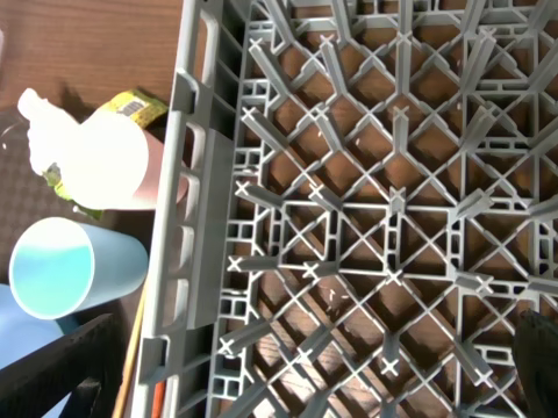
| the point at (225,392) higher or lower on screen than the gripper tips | lower |
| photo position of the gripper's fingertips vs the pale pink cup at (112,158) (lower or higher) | lower |
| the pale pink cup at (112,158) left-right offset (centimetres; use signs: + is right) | -16.5 |
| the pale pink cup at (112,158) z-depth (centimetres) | 29.2 |
